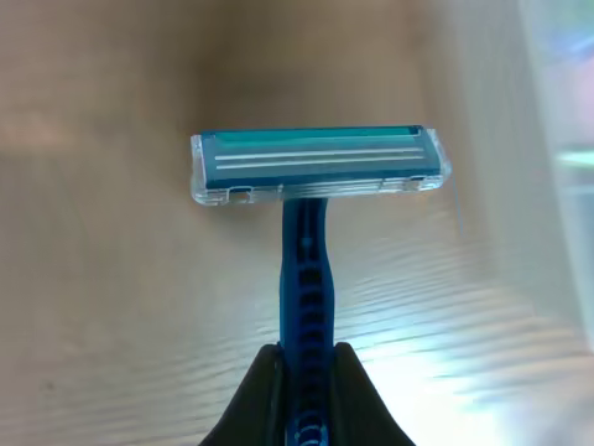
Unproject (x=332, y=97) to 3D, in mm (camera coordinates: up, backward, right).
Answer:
(59, -189, 17)

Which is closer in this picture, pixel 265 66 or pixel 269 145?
pixel 269 145

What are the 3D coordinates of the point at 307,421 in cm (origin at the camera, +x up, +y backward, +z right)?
(-3.8, -7.7, 0.2)

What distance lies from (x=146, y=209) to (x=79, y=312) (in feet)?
0.205

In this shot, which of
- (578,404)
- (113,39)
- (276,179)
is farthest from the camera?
(578,404)

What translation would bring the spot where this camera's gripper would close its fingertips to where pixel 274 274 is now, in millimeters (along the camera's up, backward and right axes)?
(9, -103, -10)

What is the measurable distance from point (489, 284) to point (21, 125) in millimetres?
239

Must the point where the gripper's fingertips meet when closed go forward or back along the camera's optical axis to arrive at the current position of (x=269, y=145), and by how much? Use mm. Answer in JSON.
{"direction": "back", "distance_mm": 20}

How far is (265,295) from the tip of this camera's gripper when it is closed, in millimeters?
105

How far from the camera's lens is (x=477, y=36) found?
18.6 cm

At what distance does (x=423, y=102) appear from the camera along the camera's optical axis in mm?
190

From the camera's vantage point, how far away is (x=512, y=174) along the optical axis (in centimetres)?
19.4

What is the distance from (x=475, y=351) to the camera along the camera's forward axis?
0.204 meters

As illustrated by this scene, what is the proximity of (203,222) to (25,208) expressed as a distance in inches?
3.40

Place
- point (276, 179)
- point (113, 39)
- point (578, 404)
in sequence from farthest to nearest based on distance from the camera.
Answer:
point (578, 404)
point (113, 39)
point (276, 179)

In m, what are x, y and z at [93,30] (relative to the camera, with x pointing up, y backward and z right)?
(0.089, -0.184, -0.094)

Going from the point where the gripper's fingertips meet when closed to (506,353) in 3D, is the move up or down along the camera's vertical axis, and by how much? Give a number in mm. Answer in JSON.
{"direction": "down", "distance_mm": 33}

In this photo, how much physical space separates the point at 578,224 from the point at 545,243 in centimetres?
1.9

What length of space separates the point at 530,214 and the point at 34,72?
9.71 inches

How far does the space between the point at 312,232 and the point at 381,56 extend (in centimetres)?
13.8

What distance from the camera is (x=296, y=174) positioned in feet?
0.243

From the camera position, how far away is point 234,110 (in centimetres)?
18.9

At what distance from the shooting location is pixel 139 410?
20.5 cm

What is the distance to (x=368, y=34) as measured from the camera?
18.6 cm

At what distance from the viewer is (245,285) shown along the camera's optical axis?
0.651 feet

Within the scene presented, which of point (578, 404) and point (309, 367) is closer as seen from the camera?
point (309, 367)

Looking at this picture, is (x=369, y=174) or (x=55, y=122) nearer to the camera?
(x=369, y=174)
